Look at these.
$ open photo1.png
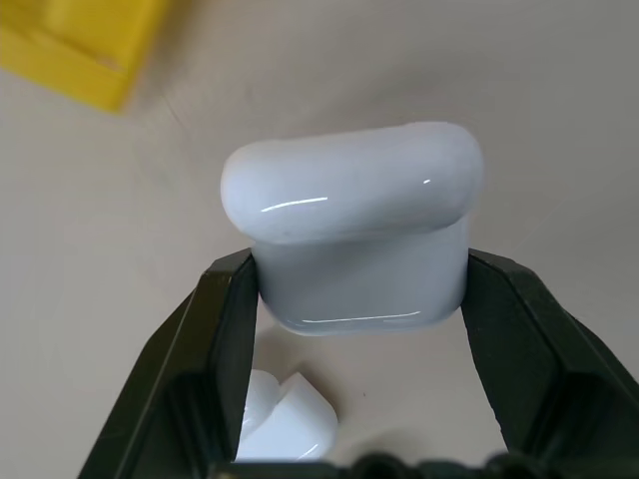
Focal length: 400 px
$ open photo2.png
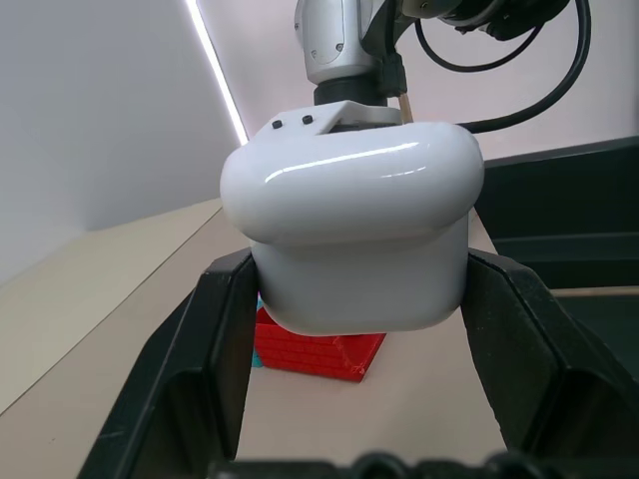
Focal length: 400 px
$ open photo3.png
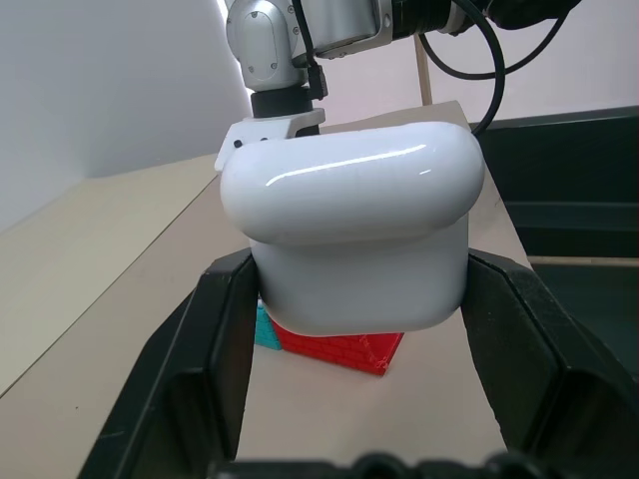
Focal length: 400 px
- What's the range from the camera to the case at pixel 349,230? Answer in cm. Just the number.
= 7.6
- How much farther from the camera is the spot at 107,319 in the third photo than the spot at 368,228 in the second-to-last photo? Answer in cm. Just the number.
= 26.8
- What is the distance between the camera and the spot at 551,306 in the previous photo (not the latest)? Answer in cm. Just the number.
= 6.6
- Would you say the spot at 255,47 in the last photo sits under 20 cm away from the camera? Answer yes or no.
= No.
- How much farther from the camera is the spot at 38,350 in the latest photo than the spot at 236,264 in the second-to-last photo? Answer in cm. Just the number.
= 24.3
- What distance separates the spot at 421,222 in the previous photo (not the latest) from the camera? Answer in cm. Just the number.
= 7.4
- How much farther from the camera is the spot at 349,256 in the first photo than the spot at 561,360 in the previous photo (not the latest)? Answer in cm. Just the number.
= 2.6
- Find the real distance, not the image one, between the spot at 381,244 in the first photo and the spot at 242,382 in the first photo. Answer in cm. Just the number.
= 4.0
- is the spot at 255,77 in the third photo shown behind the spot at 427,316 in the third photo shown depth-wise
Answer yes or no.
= Yes.
